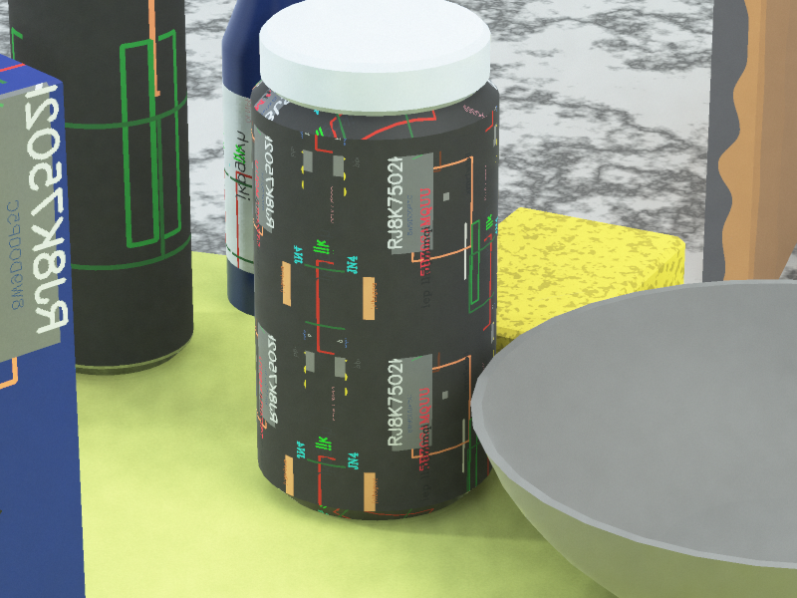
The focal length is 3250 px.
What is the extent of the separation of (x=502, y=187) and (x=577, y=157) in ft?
0.361

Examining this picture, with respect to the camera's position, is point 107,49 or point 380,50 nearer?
point 380,50

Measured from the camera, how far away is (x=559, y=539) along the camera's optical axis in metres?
0.834

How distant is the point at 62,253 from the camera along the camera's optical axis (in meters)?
0.731

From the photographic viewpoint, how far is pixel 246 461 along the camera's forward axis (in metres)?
0.955

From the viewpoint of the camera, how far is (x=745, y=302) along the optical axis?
3.118 ft

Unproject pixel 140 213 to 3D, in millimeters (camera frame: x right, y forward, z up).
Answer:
(-78, 987, 26)

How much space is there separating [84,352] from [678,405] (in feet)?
0.620

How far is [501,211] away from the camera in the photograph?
10.132 feet

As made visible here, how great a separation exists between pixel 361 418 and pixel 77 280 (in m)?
0.132

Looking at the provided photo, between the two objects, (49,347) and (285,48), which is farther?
(285,48)

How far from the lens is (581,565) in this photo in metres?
0.839

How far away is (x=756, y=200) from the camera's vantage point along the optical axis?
276.6 centimetres

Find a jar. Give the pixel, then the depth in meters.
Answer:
(374, 252), 0.882 meters

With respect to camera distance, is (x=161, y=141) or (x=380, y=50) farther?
(x=161, y=141)

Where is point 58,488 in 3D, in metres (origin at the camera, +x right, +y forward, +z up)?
(-0.079, 0.752, -0.044)

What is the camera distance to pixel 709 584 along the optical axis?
2.639ft

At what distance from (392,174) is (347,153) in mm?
13
